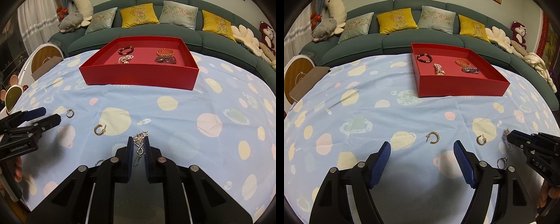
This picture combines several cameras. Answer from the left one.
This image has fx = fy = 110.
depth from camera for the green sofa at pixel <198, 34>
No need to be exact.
about 61 cm
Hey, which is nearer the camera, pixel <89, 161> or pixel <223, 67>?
pixel <89, 161>
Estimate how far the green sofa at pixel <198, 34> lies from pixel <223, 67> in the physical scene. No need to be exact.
about 68 cm
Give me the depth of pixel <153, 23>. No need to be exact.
about 85 cm
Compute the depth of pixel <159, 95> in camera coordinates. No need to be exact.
about 18 cm
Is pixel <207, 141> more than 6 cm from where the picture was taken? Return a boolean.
true
